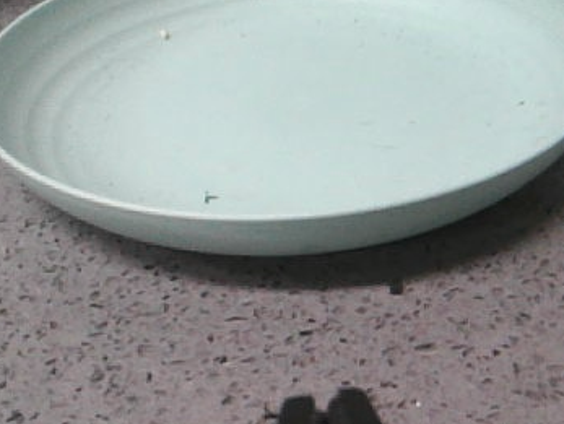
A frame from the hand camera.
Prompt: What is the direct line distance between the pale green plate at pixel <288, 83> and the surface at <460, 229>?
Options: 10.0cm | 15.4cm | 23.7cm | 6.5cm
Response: 10.0cm

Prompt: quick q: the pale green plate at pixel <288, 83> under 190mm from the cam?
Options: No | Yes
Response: No

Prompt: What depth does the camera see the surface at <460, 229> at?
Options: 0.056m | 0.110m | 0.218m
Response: 0.218m

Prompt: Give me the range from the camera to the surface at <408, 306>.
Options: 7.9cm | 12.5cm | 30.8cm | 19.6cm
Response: 19.6cm

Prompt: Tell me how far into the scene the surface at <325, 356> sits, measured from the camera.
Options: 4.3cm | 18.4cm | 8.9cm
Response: 18.4cm

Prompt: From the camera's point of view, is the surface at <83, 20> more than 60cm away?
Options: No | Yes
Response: No

